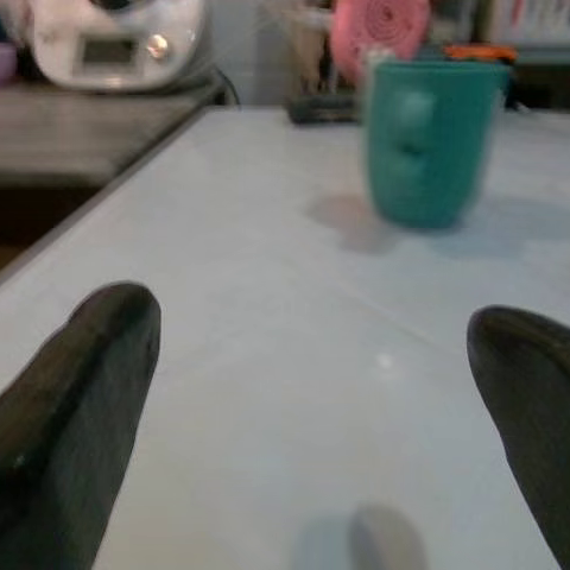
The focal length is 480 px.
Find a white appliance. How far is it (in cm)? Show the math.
Position in the image: (93, 44)
Endpoints: (32, 45), (207, 45)
Apparent span = 207 − 32 = 175 px
Actual span ≈ 30.1 cm
Depth = focal length × actual span / apparent span = 480 × 30.1 / 175 = 82.6 cm
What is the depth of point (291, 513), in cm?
14.3
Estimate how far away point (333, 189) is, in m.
0.404
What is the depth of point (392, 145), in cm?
29.4
